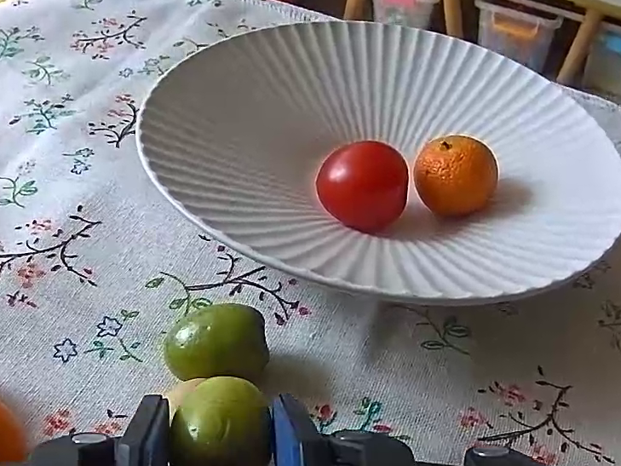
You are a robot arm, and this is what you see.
In the horizontal range covered by the oval green fruit at pixel (x=221, y=338) and the small mandarin at pixel (x=453, y=169), is the oval green fruit at pixel (x=221, y=338) at the right or left end?
Left

The arm sets a ruler down so it separates the red tomato at pixel (x=363, y=181) from the oval green fruit at pixel (x=221, y=338). Which side of the ruler is the oval green fruit at pixel (x=221, y=338) on in the image, right or left?
Left

